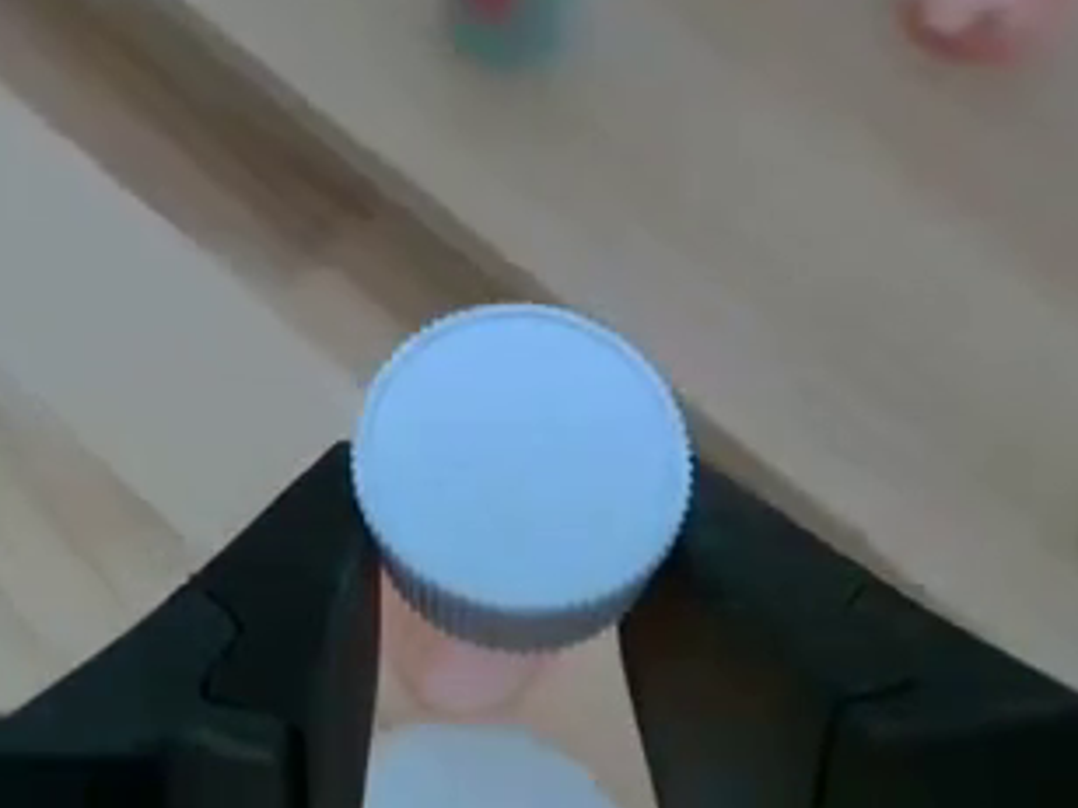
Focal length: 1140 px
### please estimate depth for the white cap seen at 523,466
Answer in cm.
9.1

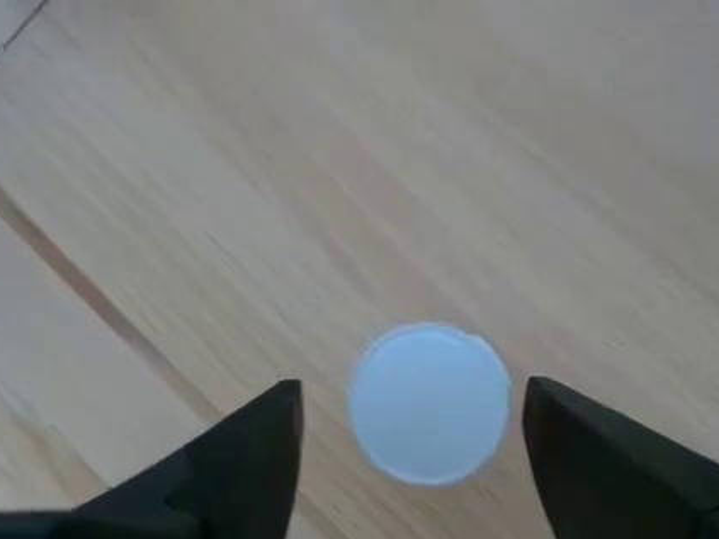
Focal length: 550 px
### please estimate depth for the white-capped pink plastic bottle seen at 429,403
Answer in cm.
9.0

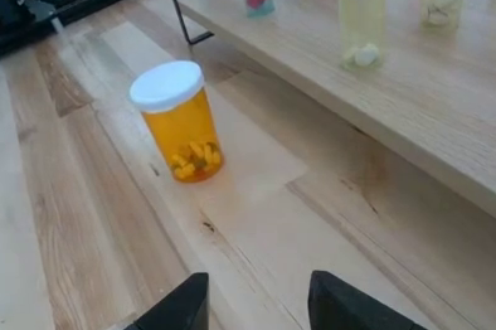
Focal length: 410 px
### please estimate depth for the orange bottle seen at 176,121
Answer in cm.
24.5

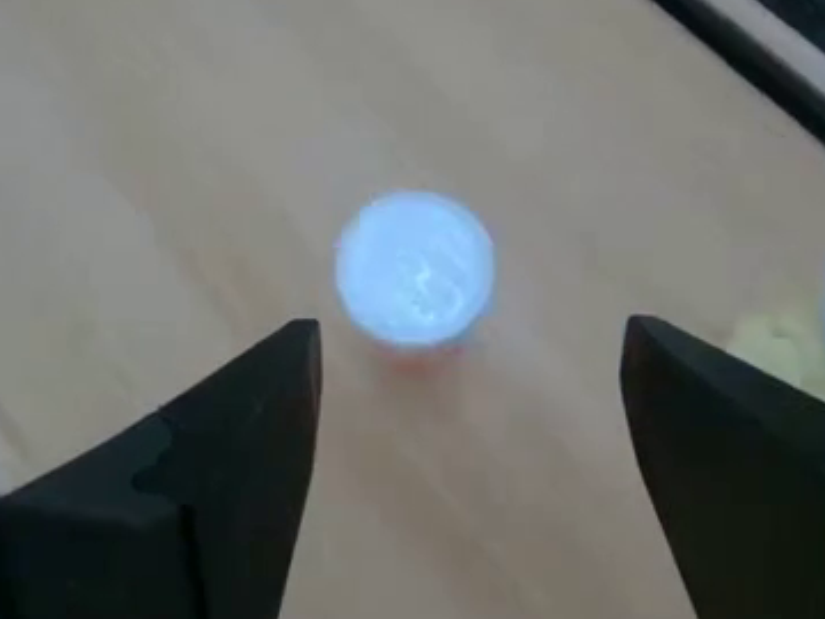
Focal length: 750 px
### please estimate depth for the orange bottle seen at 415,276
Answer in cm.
12.0

